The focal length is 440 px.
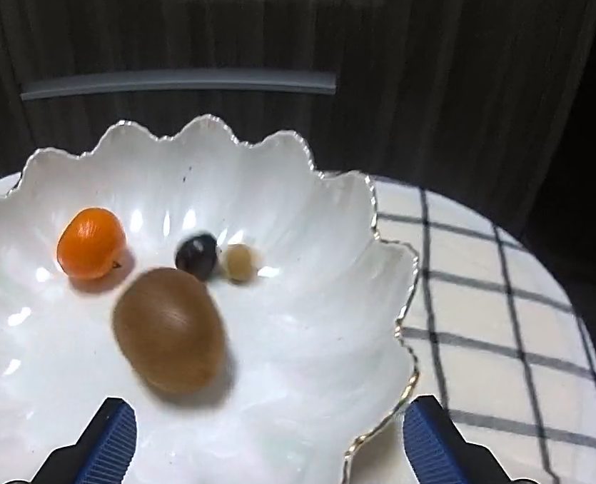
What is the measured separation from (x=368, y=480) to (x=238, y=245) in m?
0.158

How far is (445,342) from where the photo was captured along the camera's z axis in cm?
25.7

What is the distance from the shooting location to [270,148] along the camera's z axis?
11.34 inches

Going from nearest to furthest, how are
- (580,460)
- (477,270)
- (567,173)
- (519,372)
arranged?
(580,460) < (519,372) < (477,270) < (567,173)

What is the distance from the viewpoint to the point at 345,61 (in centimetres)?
66.3

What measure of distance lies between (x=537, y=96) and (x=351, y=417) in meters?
0.706

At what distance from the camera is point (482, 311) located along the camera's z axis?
0.905 ft

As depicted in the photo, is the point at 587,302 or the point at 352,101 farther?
the point at 352,101

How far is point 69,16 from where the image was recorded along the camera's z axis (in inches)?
23.73

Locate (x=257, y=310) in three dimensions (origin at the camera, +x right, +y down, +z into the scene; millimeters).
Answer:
(-24, 41, 263)

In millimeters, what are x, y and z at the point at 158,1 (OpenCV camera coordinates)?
(-211, -386, 599)

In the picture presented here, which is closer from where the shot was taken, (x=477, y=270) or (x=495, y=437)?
(x=495, y=437)

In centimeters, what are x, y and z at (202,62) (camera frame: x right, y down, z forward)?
(-15.3, -30.0, 67.5)

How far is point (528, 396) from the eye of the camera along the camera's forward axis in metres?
0.230

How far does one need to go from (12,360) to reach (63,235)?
0.086 metres

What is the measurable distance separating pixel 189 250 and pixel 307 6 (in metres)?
0.505

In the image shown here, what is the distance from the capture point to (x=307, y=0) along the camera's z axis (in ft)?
1.956

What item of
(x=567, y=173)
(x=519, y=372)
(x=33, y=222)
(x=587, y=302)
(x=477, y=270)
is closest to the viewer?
(x=519, y=372)

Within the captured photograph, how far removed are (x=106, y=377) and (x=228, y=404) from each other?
72 millimetres

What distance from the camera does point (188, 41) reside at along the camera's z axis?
0.647 meters

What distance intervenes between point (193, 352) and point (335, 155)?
641mm

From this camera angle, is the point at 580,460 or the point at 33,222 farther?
the point at 33,222

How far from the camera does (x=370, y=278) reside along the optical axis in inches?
8.89
